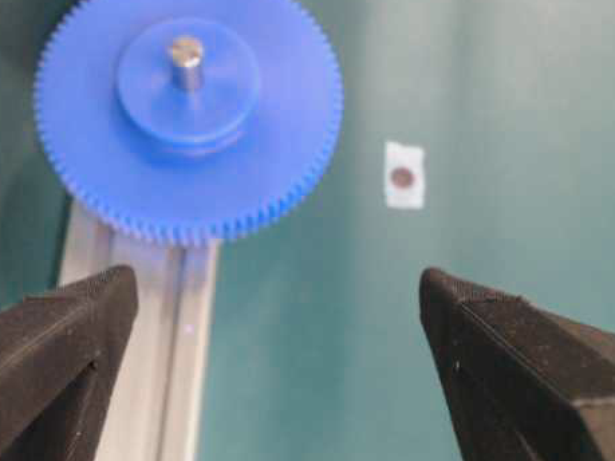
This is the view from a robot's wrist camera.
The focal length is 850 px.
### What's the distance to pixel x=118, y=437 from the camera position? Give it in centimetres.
33.1 cm.

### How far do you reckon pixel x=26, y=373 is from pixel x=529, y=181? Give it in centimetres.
32.0 cm.

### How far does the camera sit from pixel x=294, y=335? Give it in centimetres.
35.7 cm.

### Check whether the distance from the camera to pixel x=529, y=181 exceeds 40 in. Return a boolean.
False

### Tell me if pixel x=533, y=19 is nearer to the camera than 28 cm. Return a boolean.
False

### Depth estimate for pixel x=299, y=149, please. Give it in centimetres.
33.5 cm.

